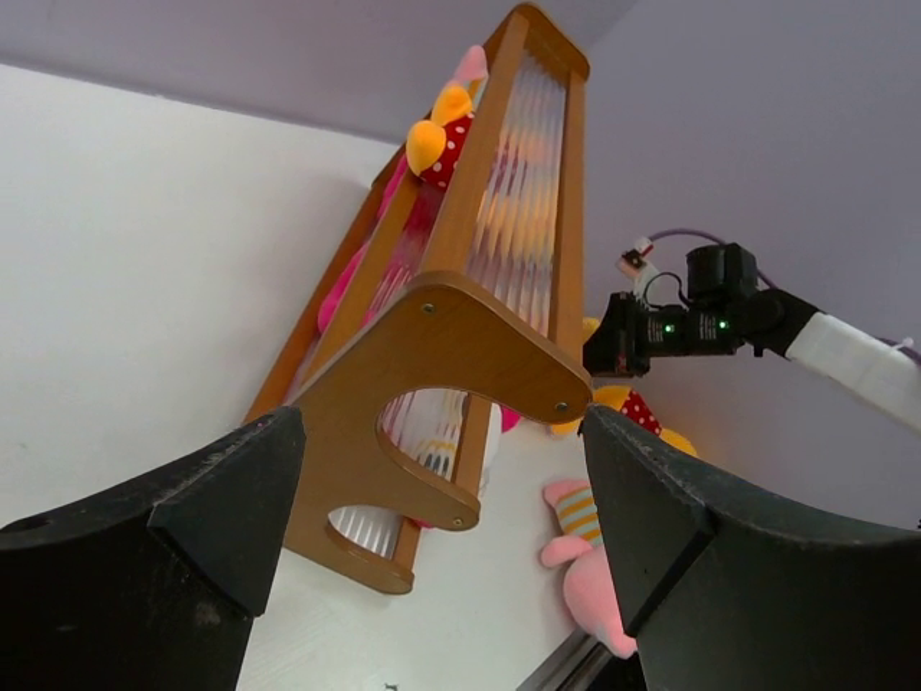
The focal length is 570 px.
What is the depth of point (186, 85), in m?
0.609
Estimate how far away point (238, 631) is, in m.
0.106
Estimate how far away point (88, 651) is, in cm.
6.6
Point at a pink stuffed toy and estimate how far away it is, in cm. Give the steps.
Position in the image: (590, 596)
Endpoints: (553, 482), (599, 640)
Apparent size = sqrt((599 - 553)^2 + (640 - 482)^2) = 165 px
Actual size: about 17.7 cm
Depth = focal length * actual size / apparent size = 570 * 17.7 / 165 = 61.1 cm
